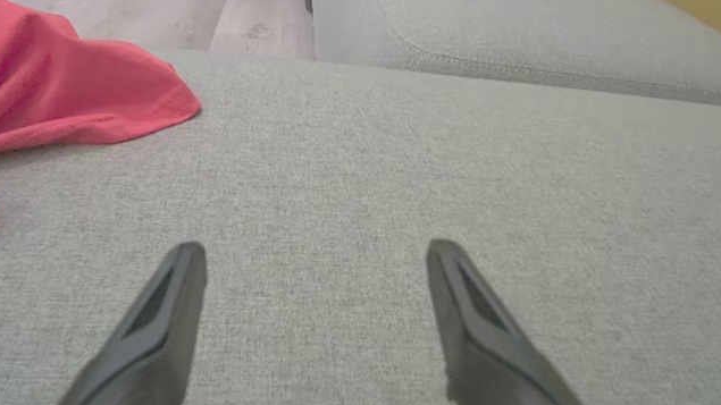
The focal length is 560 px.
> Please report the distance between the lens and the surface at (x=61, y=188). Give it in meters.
Looks like 0.223 meters.
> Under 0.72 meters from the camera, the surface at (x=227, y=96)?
Yes.
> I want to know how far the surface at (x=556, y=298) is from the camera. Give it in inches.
8.6 inches from the camera.
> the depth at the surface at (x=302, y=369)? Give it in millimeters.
174 millimeters from the camera.
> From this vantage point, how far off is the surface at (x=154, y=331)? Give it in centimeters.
Roughly 7.9 centimeters.
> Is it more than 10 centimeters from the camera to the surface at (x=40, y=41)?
Yes.
